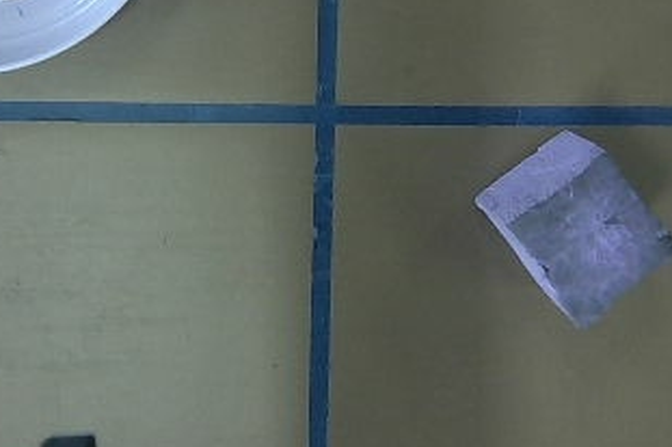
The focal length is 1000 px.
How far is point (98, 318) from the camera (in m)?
0.500
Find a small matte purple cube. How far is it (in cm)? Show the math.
Position in the image: (580, 227)
Edges: (526, 162), (628, 287)
Size in the image = √((628 - 526)² + (287 - 162)²) = 161 px
Real size ≈ 7.6 cm
Depth = focal length × real size / size in the image = 1000 × 7.6 / 161 = 47.2 cm
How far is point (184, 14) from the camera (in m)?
0.487
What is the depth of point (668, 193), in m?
0.513
